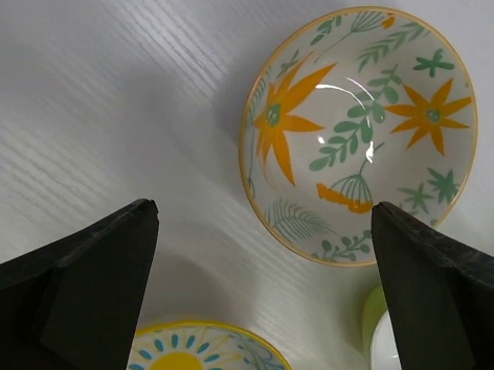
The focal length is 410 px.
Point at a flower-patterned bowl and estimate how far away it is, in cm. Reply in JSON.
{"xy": [358, 119], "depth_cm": 23.8}
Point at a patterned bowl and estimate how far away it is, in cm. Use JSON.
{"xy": [188, 365], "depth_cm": 23.2}
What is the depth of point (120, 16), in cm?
19.7
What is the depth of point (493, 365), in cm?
6.7
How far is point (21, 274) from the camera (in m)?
0.081
